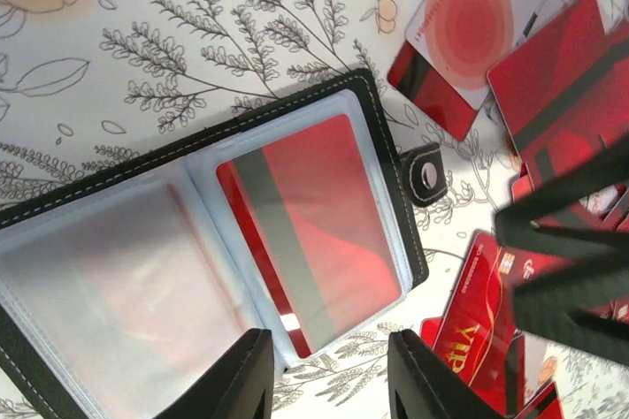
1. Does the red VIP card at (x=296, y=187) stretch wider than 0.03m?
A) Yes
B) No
A) Yes
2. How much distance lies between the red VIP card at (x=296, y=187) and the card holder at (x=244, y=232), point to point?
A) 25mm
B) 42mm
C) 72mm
A) 25mm
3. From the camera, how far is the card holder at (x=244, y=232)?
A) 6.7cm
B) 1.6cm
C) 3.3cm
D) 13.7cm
D) 13.7cm
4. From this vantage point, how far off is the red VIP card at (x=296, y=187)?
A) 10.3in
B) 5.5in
B) 5.5in
